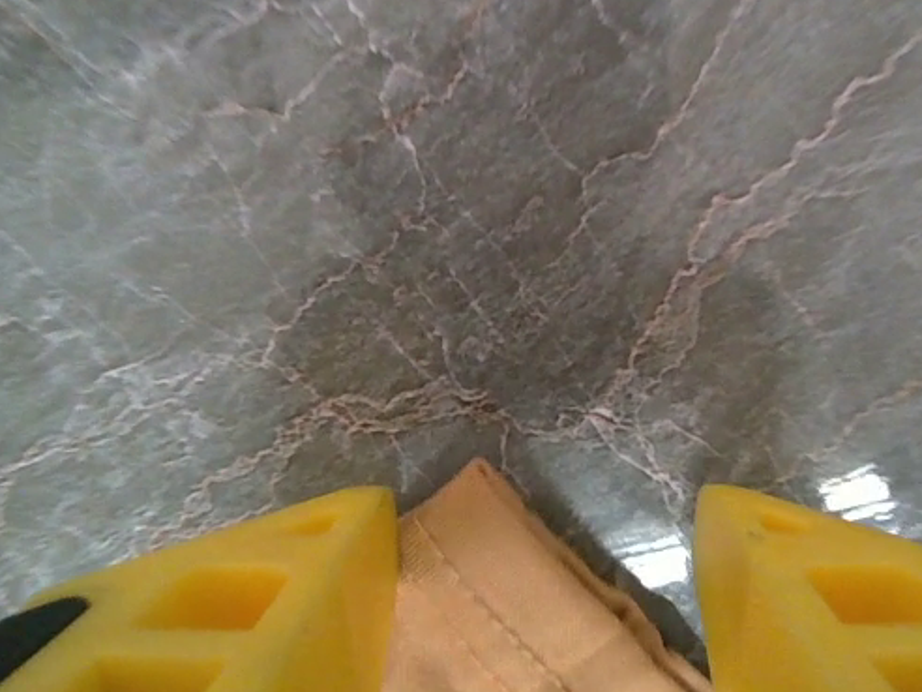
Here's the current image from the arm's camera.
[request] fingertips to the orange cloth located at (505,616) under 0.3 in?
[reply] no
